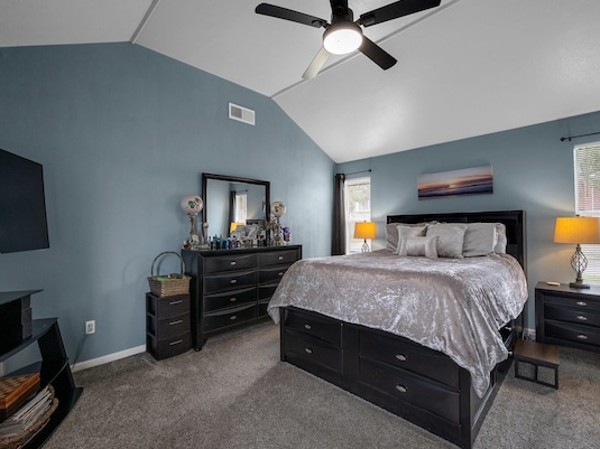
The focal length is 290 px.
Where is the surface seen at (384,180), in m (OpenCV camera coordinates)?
(1.39, -0.72, 4.70)

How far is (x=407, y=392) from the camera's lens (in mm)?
1843

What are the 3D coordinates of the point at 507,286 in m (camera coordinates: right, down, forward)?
(1.75, 0.52, 2.40)

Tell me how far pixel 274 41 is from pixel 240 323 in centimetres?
308

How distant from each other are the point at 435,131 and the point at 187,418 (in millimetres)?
4198

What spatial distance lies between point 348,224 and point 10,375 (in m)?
4.49

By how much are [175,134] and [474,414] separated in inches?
142

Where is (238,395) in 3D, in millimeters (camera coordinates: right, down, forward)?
(-460, 1280, 2135)

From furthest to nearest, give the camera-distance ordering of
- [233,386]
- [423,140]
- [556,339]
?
[423,140], [556,339], [233,386]

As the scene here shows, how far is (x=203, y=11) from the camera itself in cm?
253

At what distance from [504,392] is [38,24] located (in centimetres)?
450

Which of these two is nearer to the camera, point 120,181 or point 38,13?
point 38,13

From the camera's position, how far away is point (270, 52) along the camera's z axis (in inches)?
123

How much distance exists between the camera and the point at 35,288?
93.2 inches

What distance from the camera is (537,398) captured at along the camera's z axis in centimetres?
208

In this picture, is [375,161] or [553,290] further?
[375,161]

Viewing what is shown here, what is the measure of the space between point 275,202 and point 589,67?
358 centimetres

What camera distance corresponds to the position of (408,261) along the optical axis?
2.79 m

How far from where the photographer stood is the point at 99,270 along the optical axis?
8.86ft

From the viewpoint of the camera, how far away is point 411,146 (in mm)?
4326

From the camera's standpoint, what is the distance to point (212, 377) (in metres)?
2.40

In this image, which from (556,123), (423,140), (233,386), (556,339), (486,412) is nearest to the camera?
(486,412)

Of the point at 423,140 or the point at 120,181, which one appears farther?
the point at 423,140
